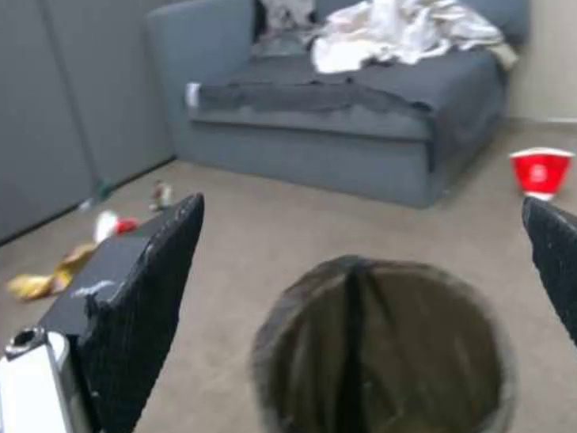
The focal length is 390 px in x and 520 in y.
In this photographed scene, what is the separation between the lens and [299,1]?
183.3 centimetres

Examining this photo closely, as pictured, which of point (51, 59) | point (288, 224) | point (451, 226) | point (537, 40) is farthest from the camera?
point (51, 59)

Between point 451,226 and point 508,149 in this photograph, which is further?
point 508,149

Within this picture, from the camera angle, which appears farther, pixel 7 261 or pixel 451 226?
pixel 7 261

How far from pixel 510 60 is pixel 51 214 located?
6.215ft

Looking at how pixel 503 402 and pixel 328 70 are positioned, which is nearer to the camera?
pixel 503 402

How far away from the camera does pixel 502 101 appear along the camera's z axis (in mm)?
1320

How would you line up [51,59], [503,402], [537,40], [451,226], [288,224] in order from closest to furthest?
[503,402] < [451,226] < [288,224] < [537,40] < [51,59]

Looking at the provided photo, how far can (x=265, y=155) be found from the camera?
1.554 m

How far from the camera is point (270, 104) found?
1411 mm

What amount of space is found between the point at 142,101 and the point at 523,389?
1797 mm

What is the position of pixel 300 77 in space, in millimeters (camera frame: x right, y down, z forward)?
(44, -373, 1381)

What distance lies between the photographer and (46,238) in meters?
1.601

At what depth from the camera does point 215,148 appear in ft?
5.817

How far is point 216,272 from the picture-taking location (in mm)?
1129

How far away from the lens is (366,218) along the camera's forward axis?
1176 millimetres

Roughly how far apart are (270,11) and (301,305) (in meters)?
1.726

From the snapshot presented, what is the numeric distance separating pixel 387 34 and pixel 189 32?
36.68 inches

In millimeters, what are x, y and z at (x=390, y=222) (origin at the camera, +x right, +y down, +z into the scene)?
(303, 13, 1128)

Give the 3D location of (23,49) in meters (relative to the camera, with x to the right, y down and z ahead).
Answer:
(-1.030, -0.490, 1.572)

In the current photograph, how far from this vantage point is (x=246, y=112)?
1.510m

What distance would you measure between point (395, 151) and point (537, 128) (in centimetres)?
72.2

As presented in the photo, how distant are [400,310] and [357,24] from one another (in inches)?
45.67
